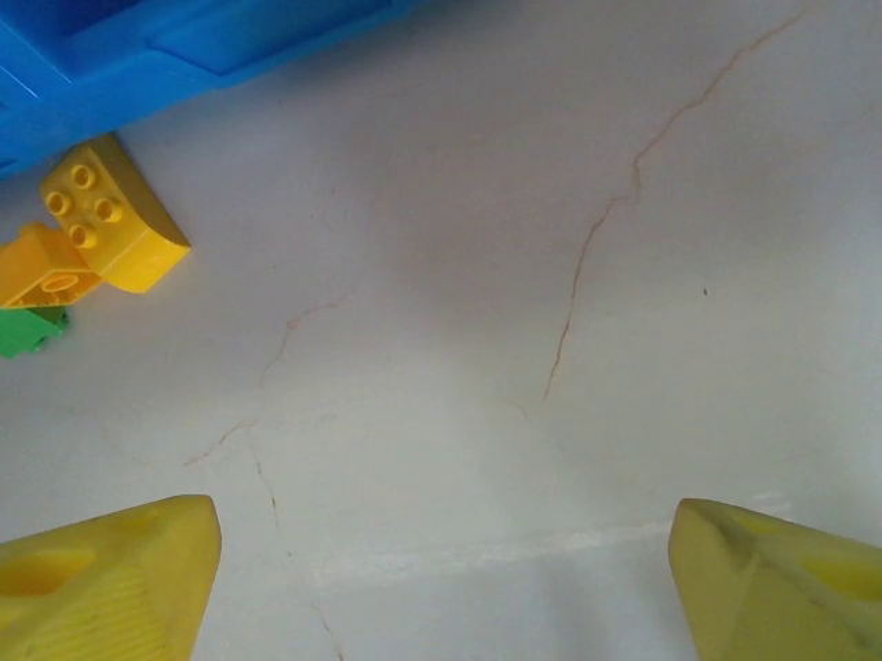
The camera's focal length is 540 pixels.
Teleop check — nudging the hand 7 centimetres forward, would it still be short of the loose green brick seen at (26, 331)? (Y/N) Y
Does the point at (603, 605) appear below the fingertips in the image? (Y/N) Y
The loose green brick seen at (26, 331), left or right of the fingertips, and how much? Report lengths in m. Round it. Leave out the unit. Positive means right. -0.18
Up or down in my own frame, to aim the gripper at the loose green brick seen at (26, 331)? down
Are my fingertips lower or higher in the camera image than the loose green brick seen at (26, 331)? lower
